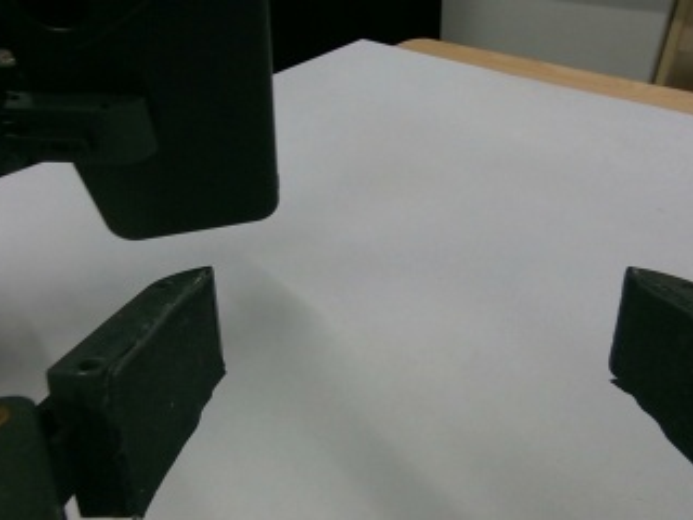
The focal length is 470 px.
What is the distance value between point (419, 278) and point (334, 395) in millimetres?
81

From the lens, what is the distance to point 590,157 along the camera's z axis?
32.1 centimetres

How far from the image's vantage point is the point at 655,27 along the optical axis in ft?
3.869

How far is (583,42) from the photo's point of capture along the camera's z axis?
1.329 m

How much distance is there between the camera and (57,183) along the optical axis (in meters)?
0.391

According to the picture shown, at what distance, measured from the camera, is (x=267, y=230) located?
305mm

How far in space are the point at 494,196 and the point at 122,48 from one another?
0.226 metres

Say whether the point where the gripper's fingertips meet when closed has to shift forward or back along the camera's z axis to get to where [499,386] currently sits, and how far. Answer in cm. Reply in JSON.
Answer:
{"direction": "forward", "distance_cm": 8.5}

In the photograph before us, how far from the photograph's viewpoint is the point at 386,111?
416 mm

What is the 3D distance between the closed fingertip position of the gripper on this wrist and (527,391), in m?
0.113

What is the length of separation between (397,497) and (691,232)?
8.58 inches

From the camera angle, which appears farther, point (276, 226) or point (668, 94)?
point (668, 94)

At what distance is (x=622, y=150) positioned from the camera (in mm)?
322

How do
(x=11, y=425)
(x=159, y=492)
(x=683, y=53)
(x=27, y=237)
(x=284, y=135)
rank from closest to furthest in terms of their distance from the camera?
(x=11, y=425), (x=159, y=492), (x=27, y=237), (x=284, y=135), (x=683, y=53)

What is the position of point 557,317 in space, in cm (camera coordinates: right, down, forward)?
(10.1, 2.8, 22.0)

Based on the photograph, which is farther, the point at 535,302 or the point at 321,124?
the point at 321,124

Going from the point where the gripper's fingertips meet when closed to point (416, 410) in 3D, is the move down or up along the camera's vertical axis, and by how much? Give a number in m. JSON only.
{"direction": "down", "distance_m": 0.056}

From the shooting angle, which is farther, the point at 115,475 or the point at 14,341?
the point at 14,341

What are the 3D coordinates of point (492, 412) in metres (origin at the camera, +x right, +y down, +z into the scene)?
(0.060, 0.062, 0.188)

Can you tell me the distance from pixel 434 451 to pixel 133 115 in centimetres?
16.2

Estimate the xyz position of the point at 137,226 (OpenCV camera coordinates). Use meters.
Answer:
(-0.089, -0.014, 0.206)

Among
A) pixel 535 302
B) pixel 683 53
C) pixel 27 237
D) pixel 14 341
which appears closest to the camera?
pixel 535 302

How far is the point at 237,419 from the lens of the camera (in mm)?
204

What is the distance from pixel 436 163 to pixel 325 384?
196mm

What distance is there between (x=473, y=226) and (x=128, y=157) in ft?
0.626

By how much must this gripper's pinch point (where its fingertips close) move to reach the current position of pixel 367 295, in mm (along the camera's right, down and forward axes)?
(-4, 12, 137)

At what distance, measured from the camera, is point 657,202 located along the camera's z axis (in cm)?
27.4
